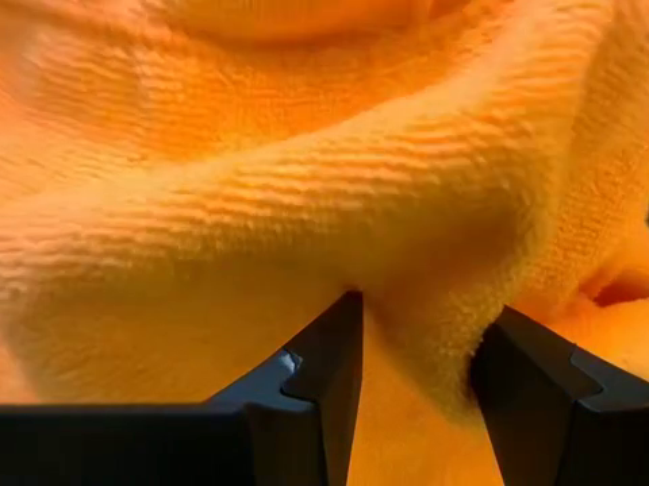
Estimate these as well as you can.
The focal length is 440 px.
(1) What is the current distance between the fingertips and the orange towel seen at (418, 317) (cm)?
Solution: 1.8 centimetres
